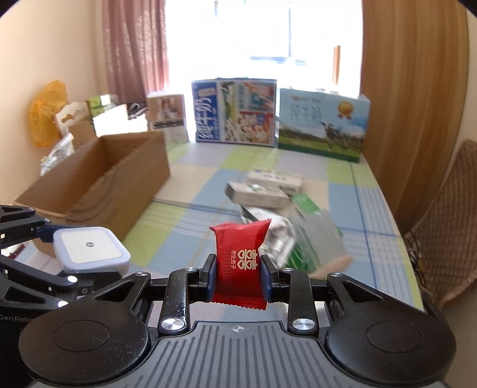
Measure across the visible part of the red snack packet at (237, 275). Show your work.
Real size ≈ 4.9 cm
Opposite edges: (236, 305), (240, 224)
Apparent size = sqrt((240 - 236)^2 + (305 - 224)^2) = 81 px
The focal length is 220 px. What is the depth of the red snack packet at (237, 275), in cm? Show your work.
Depth = focal length * real size / apparent size = 220 * 4.9 / 81 = 13.3 cm
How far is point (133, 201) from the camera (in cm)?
40.6
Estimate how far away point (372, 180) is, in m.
0.537
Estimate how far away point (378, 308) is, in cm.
5.7
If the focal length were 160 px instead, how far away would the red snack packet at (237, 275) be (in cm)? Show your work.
Depth = focal length * real size / apparent size = 160 * 4.9 / 81 = 9.7 cm
